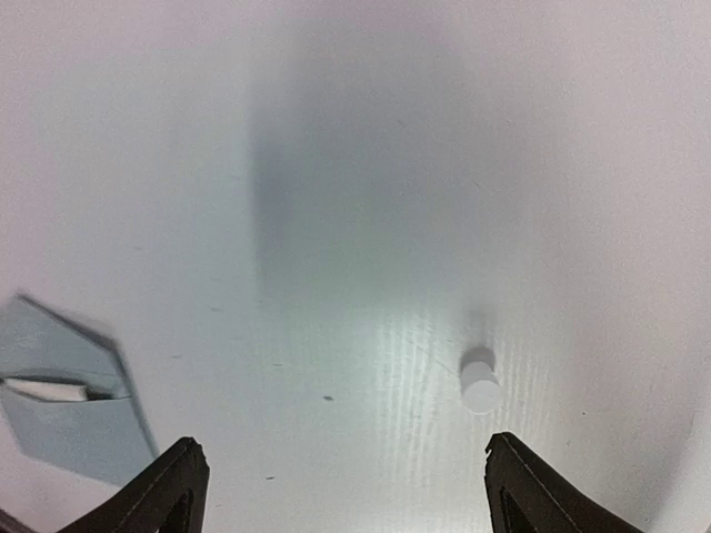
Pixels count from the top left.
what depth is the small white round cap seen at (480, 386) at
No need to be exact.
17 centimetres.
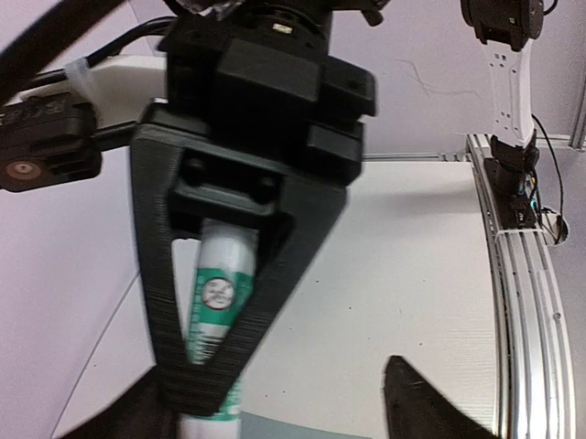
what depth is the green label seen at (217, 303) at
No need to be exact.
8 centimetres.
